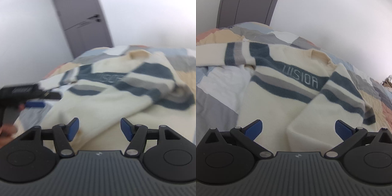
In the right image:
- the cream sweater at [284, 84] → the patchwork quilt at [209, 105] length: 8.2 in.
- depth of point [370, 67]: 42.1 in.
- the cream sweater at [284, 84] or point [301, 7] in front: The cream sweater at [284, 84].
